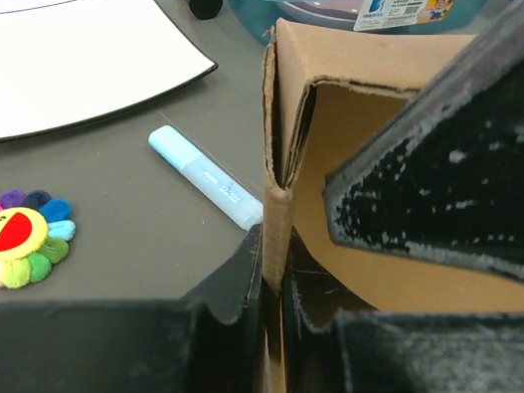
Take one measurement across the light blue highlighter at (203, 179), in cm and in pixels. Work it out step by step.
True size ~ 2.3 cm
Opposite edges: (197, 187), (216, 165)
Apparent size = sqrt((216 - 197)**2 + (187 - 165)**2) = 29 px
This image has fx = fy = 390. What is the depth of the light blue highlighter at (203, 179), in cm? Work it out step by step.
Distance = focal length * true size / apparent size = 390 * 2.3 / 29 = 30.9 cm
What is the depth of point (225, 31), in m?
0.45
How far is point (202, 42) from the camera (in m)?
0.43
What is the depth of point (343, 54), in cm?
8.7
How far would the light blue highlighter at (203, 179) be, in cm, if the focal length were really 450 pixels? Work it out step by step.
Distance = focal length * true size / apparent size = 450 * 2.3 / 29 = 35.7 cm
